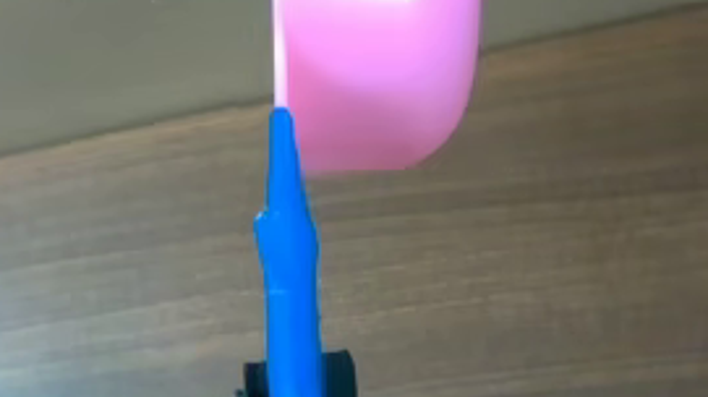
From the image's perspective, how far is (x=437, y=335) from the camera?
1.568 feet

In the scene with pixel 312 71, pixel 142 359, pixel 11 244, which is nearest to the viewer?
pixel 312 71

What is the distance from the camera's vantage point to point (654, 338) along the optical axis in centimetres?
45.3

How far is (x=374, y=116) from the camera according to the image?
142 mm

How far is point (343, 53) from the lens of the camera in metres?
0.135

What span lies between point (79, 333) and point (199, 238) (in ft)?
0.307

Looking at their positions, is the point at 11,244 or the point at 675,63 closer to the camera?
the point at 675,63

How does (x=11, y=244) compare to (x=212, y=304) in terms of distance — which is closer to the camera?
(x=212, y=304)

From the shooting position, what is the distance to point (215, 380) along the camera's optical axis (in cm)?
49.2

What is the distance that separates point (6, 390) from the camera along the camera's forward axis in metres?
0.516

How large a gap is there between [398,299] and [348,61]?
0.366 metres

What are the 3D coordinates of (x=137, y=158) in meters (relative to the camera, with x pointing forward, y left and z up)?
(0.581, 0.151, 0.028)

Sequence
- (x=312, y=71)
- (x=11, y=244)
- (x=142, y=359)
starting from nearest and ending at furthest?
(x=312, y=71) < (x=142, y=359) < (x=11, y=244)

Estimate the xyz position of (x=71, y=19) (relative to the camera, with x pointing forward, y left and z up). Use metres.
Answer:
(0.499, 0.171, 0.108)

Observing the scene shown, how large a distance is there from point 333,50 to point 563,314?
0.364 m

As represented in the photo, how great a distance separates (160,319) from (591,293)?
0.252 metres

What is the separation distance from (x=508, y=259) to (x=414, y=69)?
0.366 meters

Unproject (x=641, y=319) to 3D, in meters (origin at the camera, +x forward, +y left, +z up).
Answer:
(0.459, -0.151, -0.063)

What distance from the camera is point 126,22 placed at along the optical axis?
0.506m

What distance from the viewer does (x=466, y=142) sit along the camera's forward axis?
0.534 meters

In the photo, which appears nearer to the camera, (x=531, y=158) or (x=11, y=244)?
(x=531, y=158)

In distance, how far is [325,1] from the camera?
13.2 cm

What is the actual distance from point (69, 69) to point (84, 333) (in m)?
0.168
